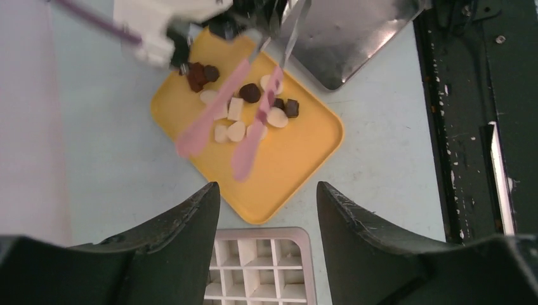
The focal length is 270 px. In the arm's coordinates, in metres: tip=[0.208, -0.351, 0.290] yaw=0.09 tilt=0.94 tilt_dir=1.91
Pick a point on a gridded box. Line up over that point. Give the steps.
Gridded box: at (260, 267)
Spot straight below the gripper: (327, 166)
Offset right in the picture ~ -0.089 m
Offset up in the picture ~ -0.143 m
Picture right, in the arm's axes = (cos(yaw), sin(yaw)) = (cos(0.09), sin(0.09)) = (0.996, 0.090)
Picture up, in the arm's axes = (-sin(yaw), cos(yaw)) = (-0.090, 0.996)
Move = offset right * picture right + offset up * picture up = -0.089 * (0.996, 0.090) + (-0.143) * (-0.090, 0.996) = (-0.076, -0.150) m
Goal = tip + move = (0.208, -0.351) + (-0.076, -0.150) = (0.132, -0.501) m
Length of the move = sqrt((-0.076)**2 + (-0.150)**2) = 0.168 m
Lined up to begin with (within 0.02 m)? 0.168 >= 0.02, so no
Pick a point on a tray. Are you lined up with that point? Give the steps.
Tray: at (297, 146)
Spot straight below the gripper: (327, 166)
Offset right in the picture ~ -0.046 m
Offset up in the picture ~ 0.032 m
Picture right, in the arm's axes = (cos(yaw), sin(yaw)) = (cos(0.09), sin(0.09)) = (0.996, 0.090)
Picture up, in the arm's axes = (-sin(yaw), cos(yaw)) = (-0.090, 0.996)
Move = offset right * picture right + offset up * picture up = -0.046 * (0.996, 0.090) + 0.032 * (-0.090, 0.996) = (-0.049, 0.028) m
Goal = tip + move = (0.208, -0.351) + (-0.049, 0.028) = (0.159, -0.323) m
Length of the move = sqrt((-0.049)**2 + 0.028**2) = 0.056 m
Lined up (within 0.02 m)? 0.056 >= 0.02, so no
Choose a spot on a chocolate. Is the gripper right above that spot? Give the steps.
Chocolate: at (249, 91)
Spot straight below the gripper: (327, 166)
Offset right in the picture ~ -0.118 m
Offset up in the picture ~ 0.119 m
Picture right, in the arm's axes = (cos(yaw), sin(yaw)) = (cos(0.09), sin(0.09)) = (0.996, 0.090)
Picture up, in the arm's axes = (-sin(yaw), cos(yaw)) = (-0.090, 0.996)
Move = offset right * picture right + offset up * picture up = -0.118 * (0.996, 0.090) + 0.119 * (-0.090, 0.996) = (-0.128, 0.108) m
Goal = tip + move = (0.208, -0.351) + (-0.128, 0.108) = (0.080, -0.243) m
Length of the move = sqrt((-0.128)**2 + 0.108**2) = 0.167 m
Lined up (within 0.02 m)? 0.167 >= 0.02, so no
